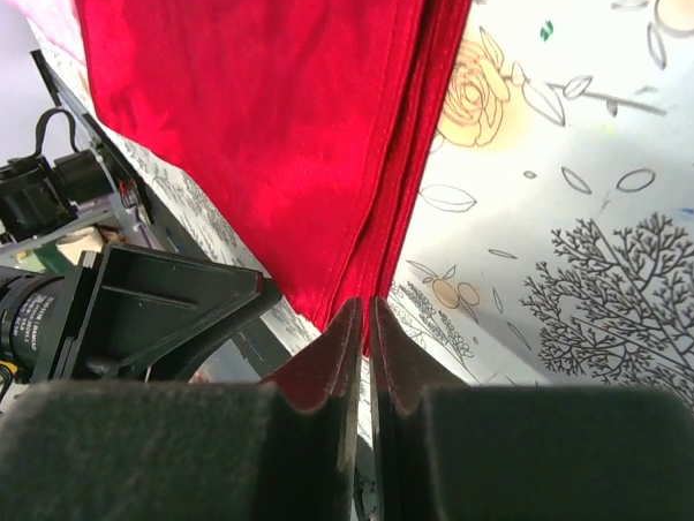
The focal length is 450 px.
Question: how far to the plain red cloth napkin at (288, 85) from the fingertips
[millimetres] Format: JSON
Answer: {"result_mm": 83}

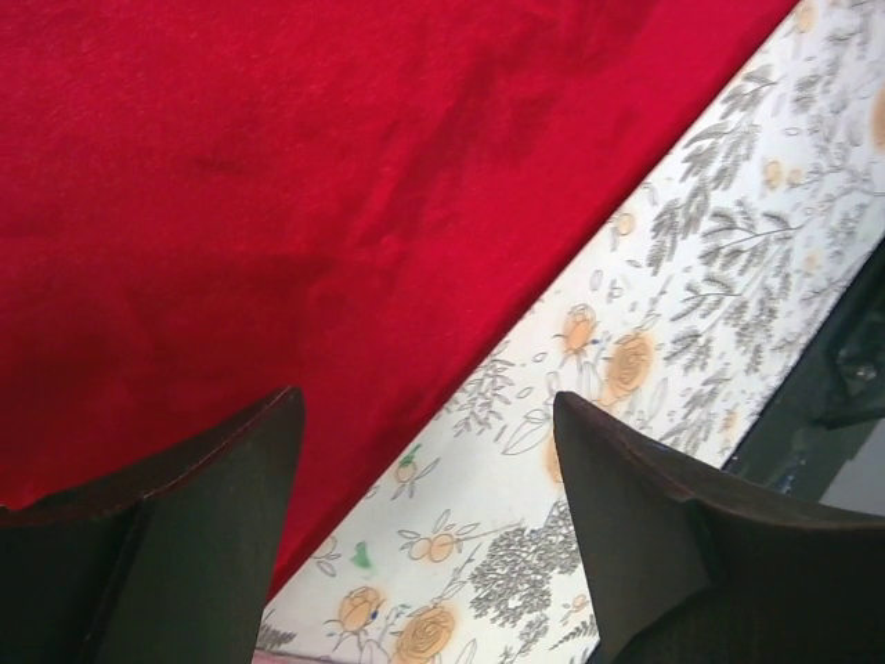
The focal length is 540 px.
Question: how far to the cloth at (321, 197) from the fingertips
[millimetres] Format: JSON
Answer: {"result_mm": 67}

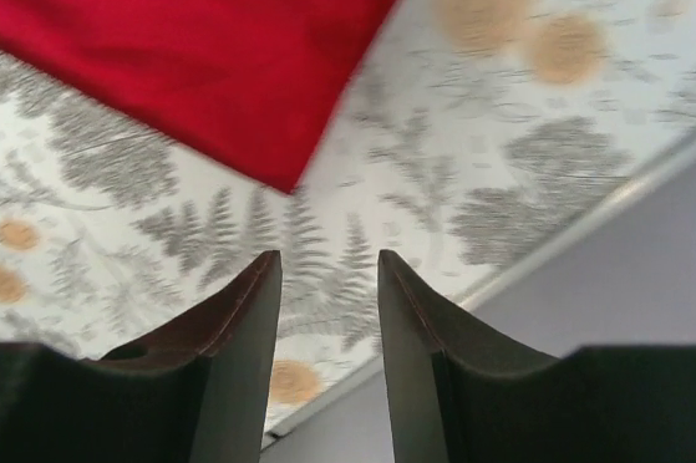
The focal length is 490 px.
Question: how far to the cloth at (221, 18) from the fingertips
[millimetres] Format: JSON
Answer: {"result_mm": 113}

